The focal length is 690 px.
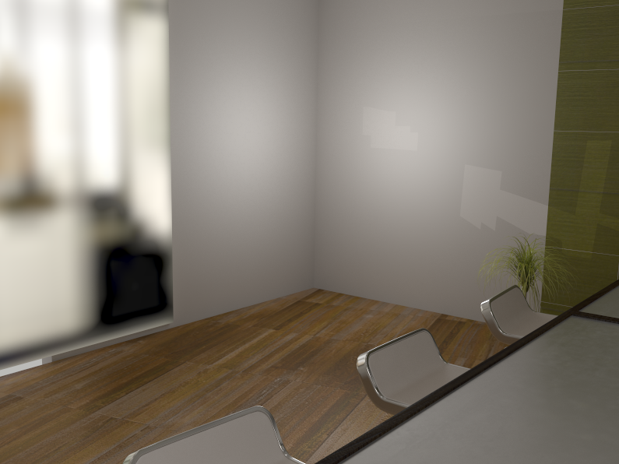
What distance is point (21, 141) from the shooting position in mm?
4033

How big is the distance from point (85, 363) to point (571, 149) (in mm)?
3584

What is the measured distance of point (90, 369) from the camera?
13.9 feet

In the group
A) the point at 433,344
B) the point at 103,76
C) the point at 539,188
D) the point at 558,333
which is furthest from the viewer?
the point at 539,188

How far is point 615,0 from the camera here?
4.56m

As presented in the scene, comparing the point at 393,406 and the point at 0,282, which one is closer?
the point at 393,406

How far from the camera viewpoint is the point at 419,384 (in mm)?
2097

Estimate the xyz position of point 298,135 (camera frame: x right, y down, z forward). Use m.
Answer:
(-0.09, -0.84, 6.03)

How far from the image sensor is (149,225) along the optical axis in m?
4.83

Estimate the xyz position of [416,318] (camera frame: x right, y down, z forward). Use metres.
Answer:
(0.85, 0.69, 5.47)

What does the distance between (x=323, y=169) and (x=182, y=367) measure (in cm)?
255

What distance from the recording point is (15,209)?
405cm

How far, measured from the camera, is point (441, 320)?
5.44 m

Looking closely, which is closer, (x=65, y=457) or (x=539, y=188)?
(x=65, y=457)

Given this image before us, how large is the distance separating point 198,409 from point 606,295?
8.35 feet

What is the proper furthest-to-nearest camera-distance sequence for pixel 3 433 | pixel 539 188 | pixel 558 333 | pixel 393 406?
pixel 539 188 > pixel 3 433 > pixel 393 406 > pixel 558 333

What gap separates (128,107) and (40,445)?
2.26 m

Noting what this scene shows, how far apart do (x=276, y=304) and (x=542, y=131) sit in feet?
8.28

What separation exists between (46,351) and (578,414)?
3.94 meters

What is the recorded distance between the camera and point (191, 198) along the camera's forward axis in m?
5.14

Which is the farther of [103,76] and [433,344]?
[103,76]

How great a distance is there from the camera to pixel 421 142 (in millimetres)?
5579

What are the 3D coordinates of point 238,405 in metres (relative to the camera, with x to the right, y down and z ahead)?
(-0.38, 0.94, 3.75)
